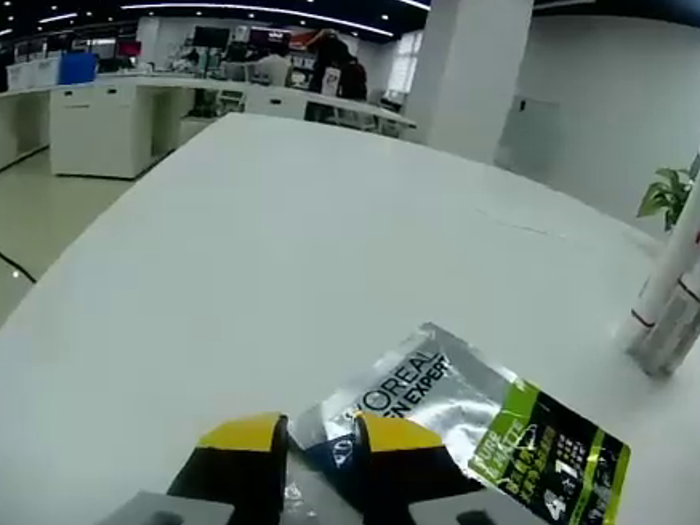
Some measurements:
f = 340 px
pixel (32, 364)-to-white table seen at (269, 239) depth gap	0.5ft.
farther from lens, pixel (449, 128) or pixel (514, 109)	Pixel (514, 109).
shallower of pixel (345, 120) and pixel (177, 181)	Pixel (177, 181).
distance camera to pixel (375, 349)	0.6ft.
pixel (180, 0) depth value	12.4ft.
